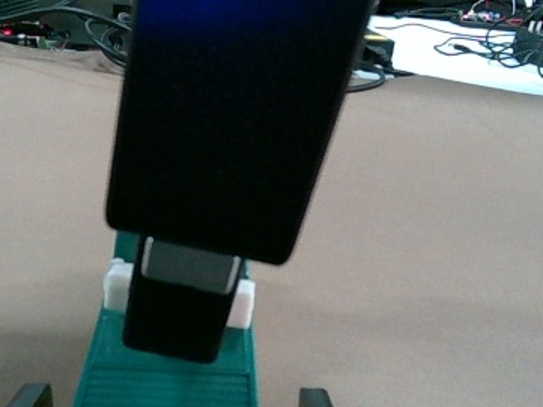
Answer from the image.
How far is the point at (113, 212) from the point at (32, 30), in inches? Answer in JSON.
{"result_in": 22.5}
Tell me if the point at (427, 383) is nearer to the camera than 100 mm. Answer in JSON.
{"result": false}
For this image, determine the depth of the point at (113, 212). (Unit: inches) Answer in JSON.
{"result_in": 4.2}
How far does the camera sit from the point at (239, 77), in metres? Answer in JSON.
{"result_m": 0.099}
